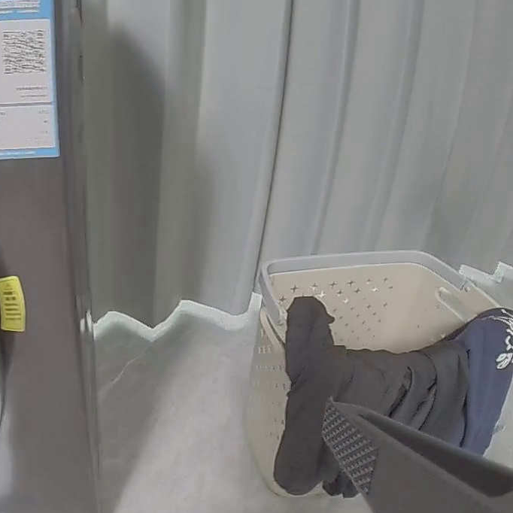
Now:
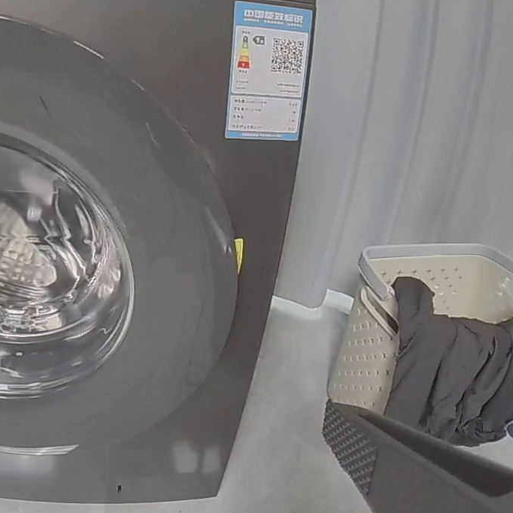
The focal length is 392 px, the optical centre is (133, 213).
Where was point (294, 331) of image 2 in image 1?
[217, 344]
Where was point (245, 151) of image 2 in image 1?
out of view
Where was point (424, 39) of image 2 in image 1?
[346, 23]
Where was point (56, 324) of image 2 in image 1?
out of view
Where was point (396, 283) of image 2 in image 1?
[292, 306]
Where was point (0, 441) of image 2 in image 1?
out of view
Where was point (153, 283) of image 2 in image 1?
out of view
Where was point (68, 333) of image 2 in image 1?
out of view
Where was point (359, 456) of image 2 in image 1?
on the gripper
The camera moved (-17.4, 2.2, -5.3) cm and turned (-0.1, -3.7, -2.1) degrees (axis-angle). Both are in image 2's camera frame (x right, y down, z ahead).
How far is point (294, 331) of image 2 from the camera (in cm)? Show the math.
In image 1: (217, 344)
Lens distortion: too large to triangulate
Estimated depth: about 97.4 cm
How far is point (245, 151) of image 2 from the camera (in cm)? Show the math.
In image 1: out of view, so can't triangulate
Estimated depth: about 32.2 cm
